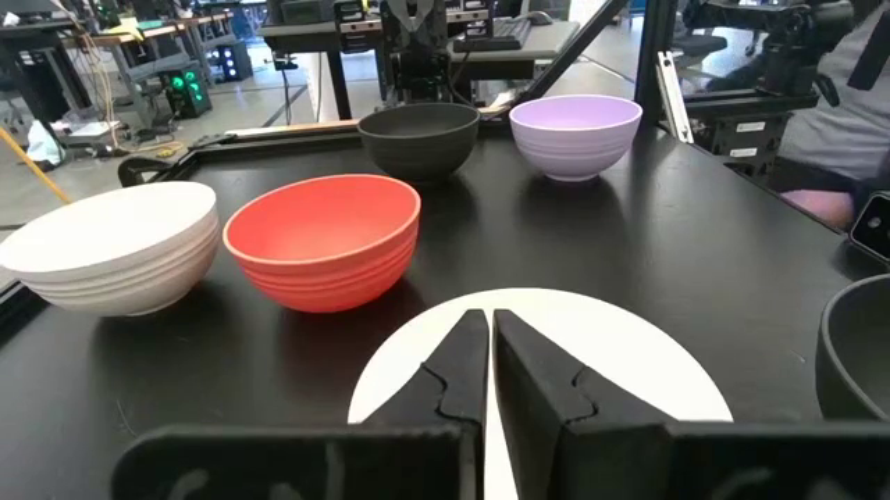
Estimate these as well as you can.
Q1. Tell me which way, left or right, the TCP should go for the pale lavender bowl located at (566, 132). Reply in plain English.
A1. Horizontally, the pale lavender bowl located at (566, 132) is offset from the gripper to the right.

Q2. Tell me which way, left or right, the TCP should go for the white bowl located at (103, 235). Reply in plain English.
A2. Horizontally, the white bowl located at (103, 235) is offset from the gripper to the left.

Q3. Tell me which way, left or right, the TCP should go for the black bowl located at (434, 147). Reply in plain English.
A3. Horizontally, the black bowl located at (434, 147) is offset from the gripper to the left.

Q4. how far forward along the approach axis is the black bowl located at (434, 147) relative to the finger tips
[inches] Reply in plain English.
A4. The approach-axis offset between the TCP and the black bowl located at (434, 147) is 16.5 in.

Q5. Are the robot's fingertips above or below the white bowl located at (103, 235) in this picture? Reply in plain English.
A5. The robot's fingertips appear below the white bowl located at (103, 235) in the picture.

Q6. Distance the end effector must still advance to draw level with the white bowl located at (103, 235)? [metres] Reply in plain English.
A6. For the fingertips to be even with the white bowl located at (103, 235), the arm must advance 0.288 m.

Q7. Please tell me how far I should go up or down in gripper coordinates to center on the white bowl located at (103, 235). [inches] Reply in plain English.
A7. The up/down offset of the white bowl located at (103, 235) from the tool axis, in the tool frame, is 2.6 in down.

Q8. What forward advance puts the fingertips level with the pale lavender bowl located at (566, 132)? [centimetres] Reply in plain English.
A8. The pale lavender bowl located at (566, 132) lies ahead of the gripper tips, along the gripper axis, by 39.2 cm.

